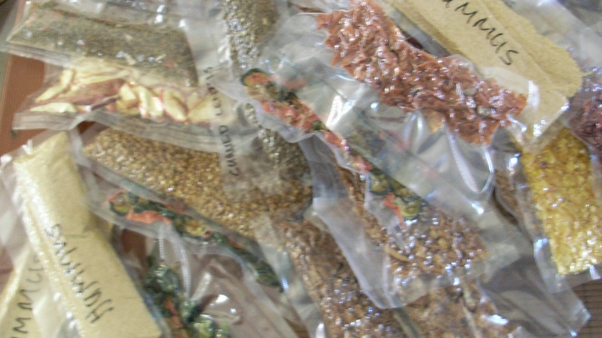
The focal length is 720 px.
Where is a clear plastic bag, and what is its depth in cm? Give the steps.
Pixel: (181, 179)
Edges: (82, 145), (307, 200)
Size in pixels = sqrt((307 - 82)^2 + (200 - 145)^2) = 232 px
Physical size: about 24.6 cm
Distance from the camera = focal length * physical size / size in pixels = 720 * 24.6 / 232 = 76.3 cm
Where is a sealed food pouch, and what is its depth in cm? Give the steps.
Pixel: (377, 111)
Edges: (261, 57), (487, 143)
Size in pixels = sqrt((487 - 261)^2 + (143 - 57)^2) = 242 px
Physical size: about 23.3 cm
Distance from the camera = focal length * physical size / size in pixels = 720 * 23.3 / 242 = 69.3 cm
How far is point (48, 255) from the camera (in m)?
0.743
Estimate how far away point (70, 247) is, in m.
0.745
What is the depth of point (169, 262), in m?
0.777
